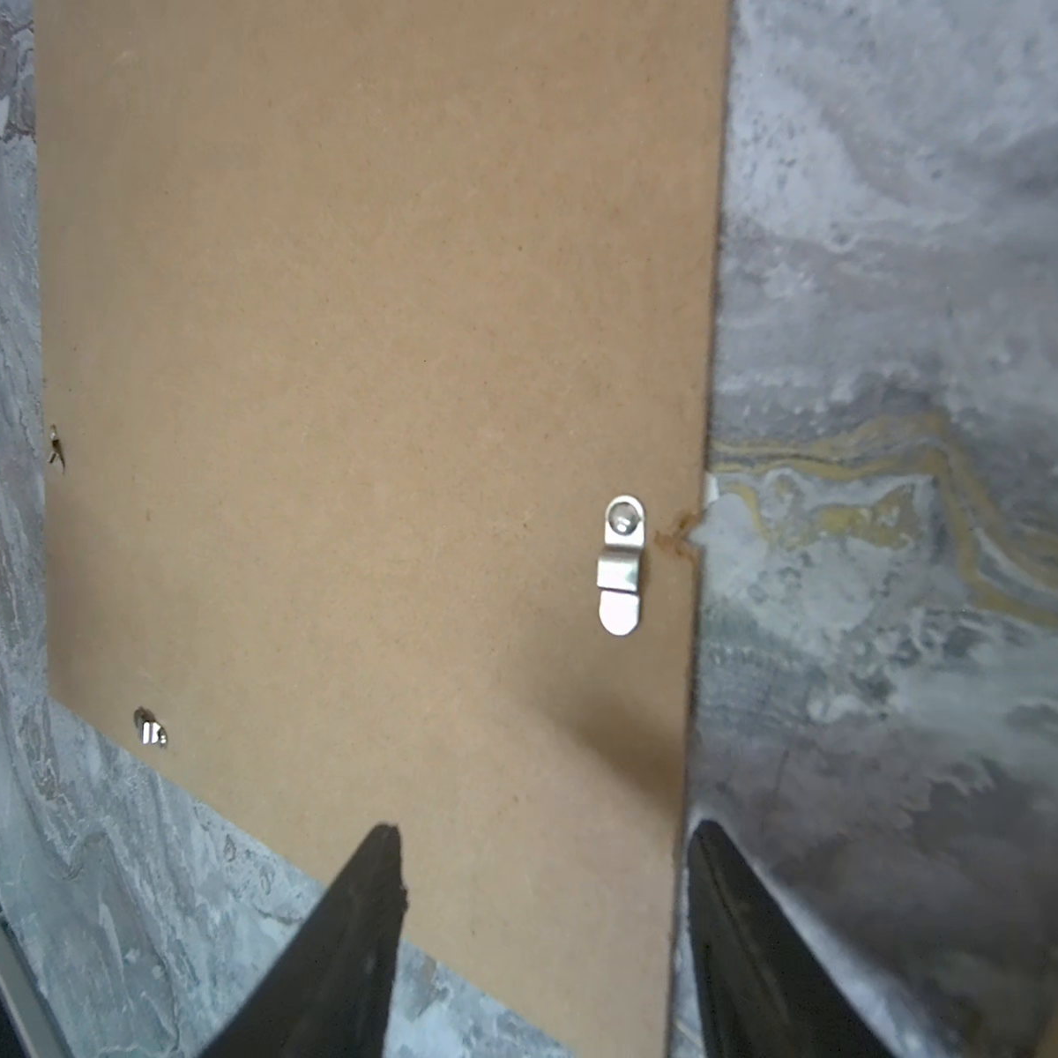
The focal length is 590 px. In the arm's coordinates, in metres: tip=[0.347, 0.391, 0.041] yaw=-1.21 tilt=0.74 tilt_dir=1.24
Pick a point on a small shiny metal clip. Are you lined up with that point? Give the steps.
Small shiny metal clip: pixel (626, 519)
Going straight down, the gripper lands at: (608, 795)
Error right in the picture ≈ 0.005 m
Error up in the picture ≈ 0.050 m
Picture right, in the arm's axes = (cos(yaw), sin(yaw)) = (cos(-1.21), sin(-1.21)) = (0.353, -0.936)
Picture up, in the arm's axes = (-sin(yaw), cos(yaw)) = (0.936, 0.353)
Move = error right × picture right + error up × picture up = 0.005 × (0.353, -0.936) + 0.050 × (0.936, 0.353) = (0.049, 0.013) m
Goal = tip + move = (0.347, 0.391) + (0.049, 0.013) = (0.396, 0.404) m
Length of the move = √(0.049² + 0.013²) = 0.051 m
Lined up (within 0.02 m)? 0.051 ≥ 0.02, so no
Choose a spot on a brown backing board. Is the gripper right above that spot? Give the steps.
Brown backing board: pixel (380, 214)
Going straight down, the gripper lands at: (608, 795)
Error right in the picture ≈ -0.055 m
Error up in the picture ≈ 0.116 m
Picture right, in the arm's axes = (cos(yaw), sin(yaw)) = (cos(-1.21), sin(-1.21)) = (0.353, -0.936)
Picture up, in the arm's axes = (-sin(yaw), cos(yaw)) = (0.936, 0.353)
Move = error right × picture right + error up × picture up = -0.055 × (0.353, -0.936) + 0.116 × (0.936, 0.353) = (0.089, 0.092) m
Goal = tip + move = (0.347, 0.391) + (0.089, 0.092) = (0.436, 0.483) m
Length of the move = √(0.089² + 0.092²) = 0.128 m
Lined up (within 0.02 m)? 0.128 ≥ 0.02, so no
